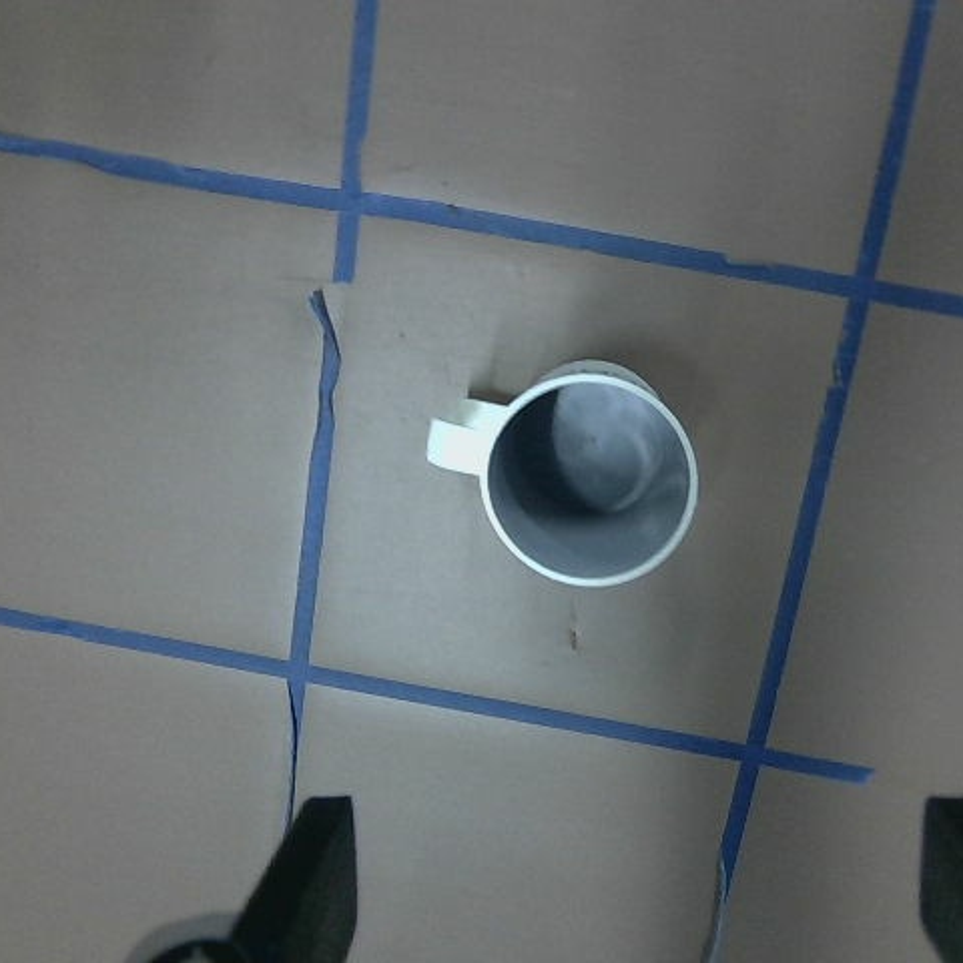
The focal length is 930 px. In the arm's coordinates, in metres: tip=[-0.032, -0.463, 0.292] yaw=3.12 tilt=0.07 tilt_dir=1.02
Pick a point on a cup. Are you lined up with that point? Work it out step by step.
Cup: at (590, 478)
Spot straight below the gripper: (609, 495)
Offset right in the image ≈ -0.009 m
Offset up in the image ≈ 0.009 m
Image right, in the arm's axes = (cos(yaw), sin(yaw)) = (cos(3.12), sin(3.12)) = (-1.000, 0.022)
Image up, in the arm's axes = (-sin(yaw), cos(yaw)) = (-0.022, -1.000)
Move = offset right * image right + offset up * image up = -0.009 * (-1.000, 0.022) + 0.009 * (-0.022, -1.000) = (0.009, -0.009) m
New position = tip + move = (-0.032, -0.463) + (0.009, -0.009) = (-0.023, -0.472) m
Length of the move = sqrt(0.009^2 + (-0.009)^2) = 0.013 m
Lined up (within 0.02 m)? 0.013 < 0.02, so yes
